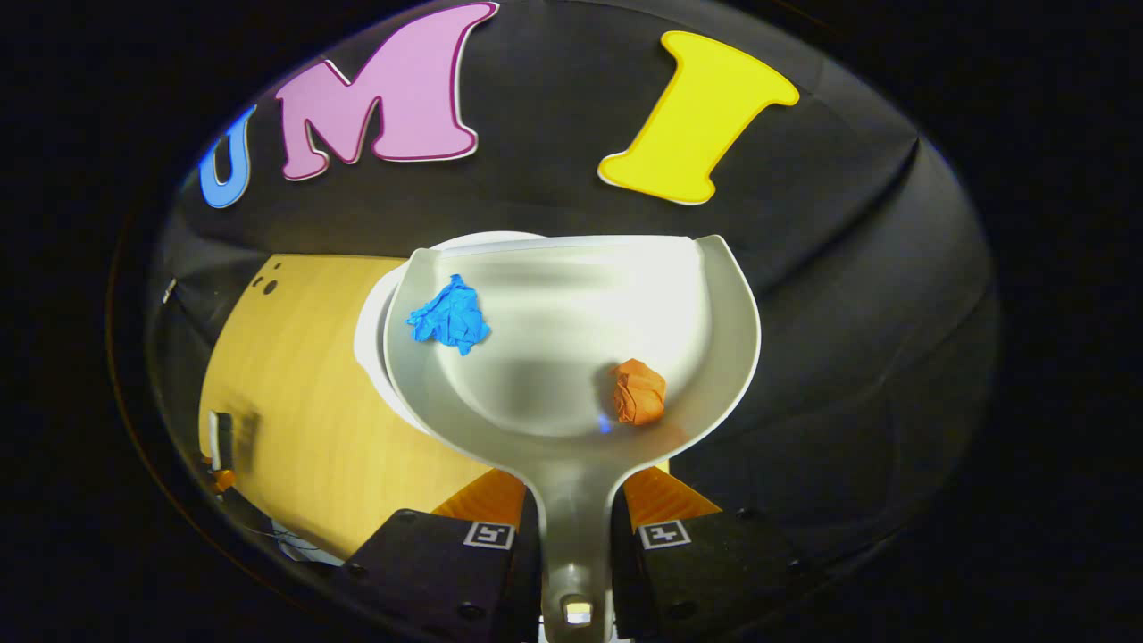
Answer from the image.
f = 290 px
<question>open gripper how much for the orange wad, in millimetres?</question>
<answer>29</answer>
<question>Estimate how far from the lens the glossy scoop-shaped dustpan is. Measure in millimetres.</question>
<answer>149</answer>
